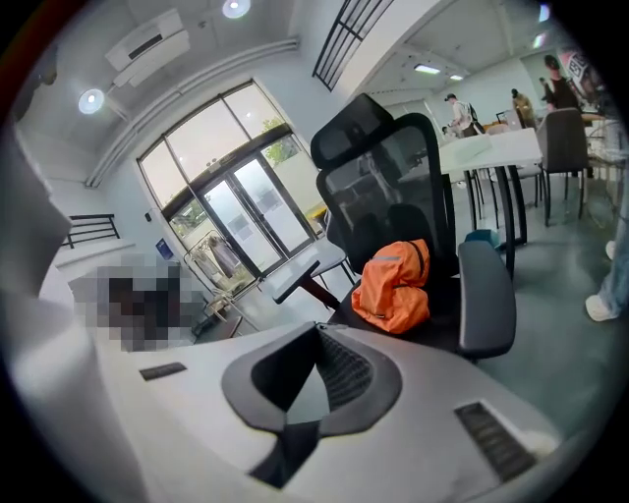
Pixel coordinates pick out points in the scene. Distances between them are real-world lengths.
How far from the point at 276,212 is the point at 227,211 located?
1.049 m

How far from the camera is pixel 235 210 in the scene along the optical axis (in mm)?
2820

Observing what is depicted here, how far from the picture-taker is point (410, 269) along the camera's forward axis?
39.8cm

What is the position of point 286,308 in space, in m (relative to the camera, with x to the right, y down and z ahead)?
(-0.372, 0.744, 1.732)

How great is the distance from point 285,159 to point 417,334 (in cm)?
352.1

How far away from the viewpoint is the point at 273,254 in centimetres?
320.0

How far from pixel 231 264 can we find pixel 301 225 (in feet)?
5.427

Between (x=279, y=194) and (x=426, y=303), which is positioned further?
(x=279, y=194)

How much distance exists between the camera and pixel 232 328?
1114mm

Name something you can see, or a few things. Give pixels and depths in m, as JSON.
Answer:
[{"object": "whole bag", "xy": [393, 286], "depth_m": 0.427}]

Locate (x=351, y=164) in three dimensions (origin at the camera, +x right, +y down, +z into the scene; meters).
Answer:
(0.134, -0.327, 0.520)

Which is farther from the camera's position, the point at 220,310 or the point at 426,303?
the point at 220,310

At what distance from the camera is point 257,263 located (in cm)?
314.5

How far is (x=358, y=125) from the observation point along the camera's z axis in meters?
0.402

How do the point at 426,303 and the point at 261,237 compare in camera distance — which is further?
the point at 261,237

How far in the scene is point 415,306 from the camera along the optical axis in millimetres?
359

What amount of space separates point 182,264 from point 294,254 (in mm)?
2445

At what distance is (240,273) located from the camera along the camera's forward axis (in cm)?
299.5
